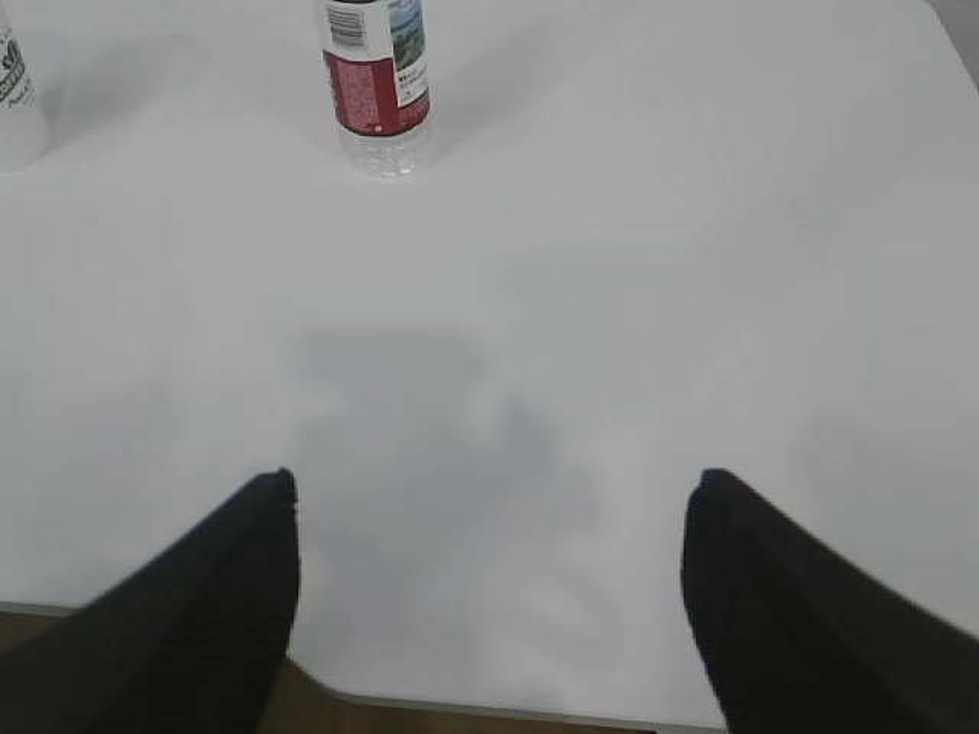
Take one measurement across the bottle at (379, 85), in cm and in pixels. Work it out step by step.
Physical size ≈ 5.8 cm
Edge pixels: (332, 89), (426, 82)
Apparent size = √((426 - 332)² + (89 - 82)²) = 94 px
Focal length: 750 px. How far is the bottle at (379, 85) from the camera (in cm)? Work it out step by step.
Distance from the camera = focal length × physical size / apparent size = 750 × 5.8 / 94 = 46.3 cm
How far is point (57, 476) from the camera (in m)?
0.370
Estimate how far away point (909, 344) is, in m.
0.417
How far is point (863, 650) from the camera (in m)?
0.071
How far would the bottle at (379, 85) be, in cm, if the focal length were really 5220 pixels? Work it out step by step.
Distance from the camera = focal length × physical size / apparent size = 5220 × 5.8 / 94 = 322.1 cm
